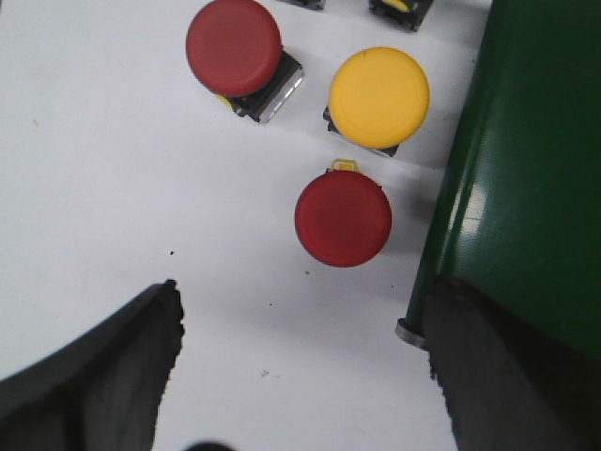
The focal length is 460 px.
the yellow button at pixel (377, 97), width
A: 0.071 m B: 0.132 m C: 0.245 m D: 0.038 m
D: 0.038 m
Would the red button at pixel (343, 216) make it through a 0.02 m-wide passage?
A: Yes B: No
B: No
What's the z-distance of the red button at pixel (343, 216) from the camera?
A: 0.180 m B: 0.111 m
A: 0.180 m
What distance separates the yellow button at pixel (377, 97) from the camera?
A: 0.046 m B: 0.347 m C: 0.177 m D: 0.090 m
C: 0.177 m
